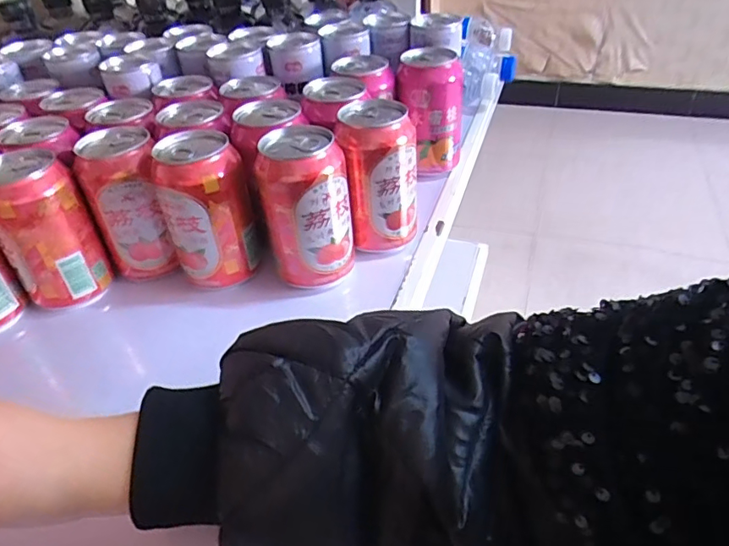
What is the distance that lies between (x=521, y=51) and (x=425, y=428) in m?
2.669

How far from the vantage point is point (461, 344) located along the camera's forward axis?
27.8 cm

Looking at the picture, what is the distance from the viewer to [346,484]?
0.734 ft

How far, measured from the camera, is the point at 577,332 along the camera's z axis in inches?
9.70

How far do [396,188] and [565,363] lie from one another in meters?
0.216

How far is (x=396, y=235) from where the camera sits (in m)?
0.445

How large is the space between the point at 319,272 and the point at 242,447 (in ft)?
0.668

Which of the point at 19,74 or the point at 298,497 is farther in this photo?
the point at 19,74

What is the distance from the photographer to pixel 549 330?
25.8 cm

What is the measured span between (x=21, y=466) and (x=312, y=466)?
0.368 feet

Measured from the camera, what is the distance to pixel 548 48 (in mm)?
2598

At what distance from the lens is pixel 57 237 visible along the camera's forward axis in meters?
0.389

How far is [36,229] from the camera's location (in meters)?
0.373

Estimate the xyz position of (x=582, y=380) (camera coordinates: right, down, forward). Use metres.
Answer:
(0.094, 0.046, 0.229)

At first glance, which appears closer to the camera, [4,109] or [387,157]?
[387,157]

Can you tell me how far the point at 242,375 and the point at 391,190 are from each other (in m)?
0.224

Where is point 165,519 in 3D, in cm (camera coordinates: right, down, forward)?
(-9.2, 11.4, 24.7)

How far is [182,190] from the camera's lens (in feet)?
1.210

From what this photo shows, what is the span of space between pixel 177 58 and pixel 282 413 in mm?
448

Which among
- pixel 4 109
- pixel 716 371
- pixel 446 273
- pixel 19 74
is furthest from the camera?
pixel 446 273

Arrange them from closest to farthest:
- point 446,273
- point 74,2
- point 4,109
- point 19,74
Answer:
point 4,109 → point 19,74 → point 74,2 → point 446,273

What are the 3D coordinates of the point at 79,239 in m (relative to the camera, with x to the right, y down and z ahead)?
(-0.215, -0.025, 0.404)

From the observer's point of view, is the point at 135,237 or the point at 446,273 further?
the point at 446,273
